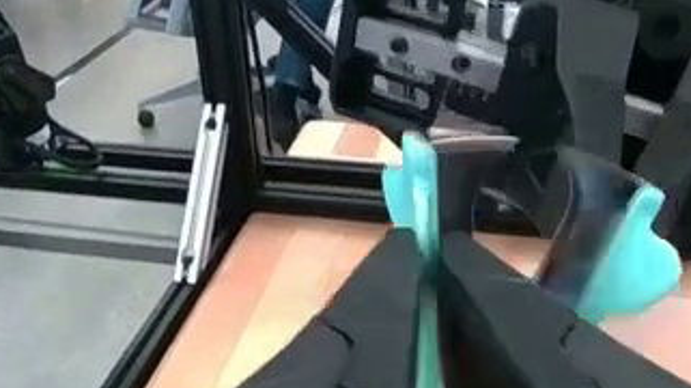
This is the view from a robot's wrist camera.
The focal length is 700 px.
Of pixel (515,328) and pixel (272,328), the camera is farther from pixel (272,328).
The segment joining pixel (44,39) and pixel (272,328) has a length of 3.337 m.
The camera is separated from pixel (672,339) by 0.496 m.
The 3D distance between pixel (31,199) and pixel (515,328) comes to 2.424 m.
The camera's distance to pixel (31,199) comes out to 2.270 m.
The photo places pixel (44,39) at a depth of 3.419 m.
Pixel (244,212) sits deeper in the scene than pixel (552,29), by 0.469 m.
